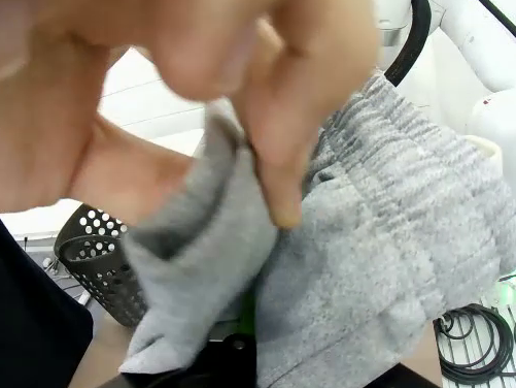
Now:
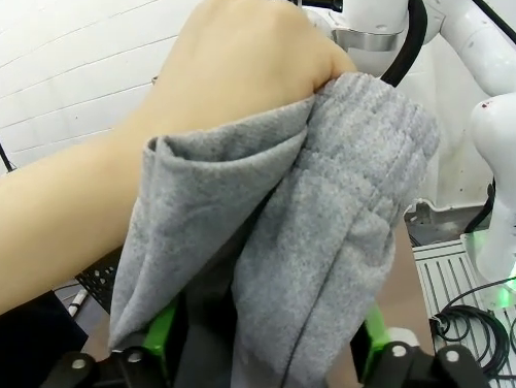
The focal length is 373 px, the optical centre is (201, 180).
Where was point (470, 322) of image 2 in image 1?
[473, 319]
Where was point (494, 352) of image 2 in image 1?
[498, 349]
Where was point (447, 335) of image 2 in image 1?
[451, 333]
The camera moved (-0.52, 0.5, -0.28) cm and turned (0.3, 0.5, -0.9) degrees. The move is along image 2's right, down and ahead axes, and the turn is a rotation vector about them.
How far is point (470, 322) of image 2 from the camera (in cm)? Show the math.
Match in image 1: (473, 319)
Lens distortion: too large to triangulate
Estimated depth ≈ 53.8 cm
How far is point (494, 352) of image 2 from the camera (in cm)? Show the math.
Match in image 1: (498, 349)
Lens distortion: too large to triangulate
Estimated depth ≈ 46.0 cm
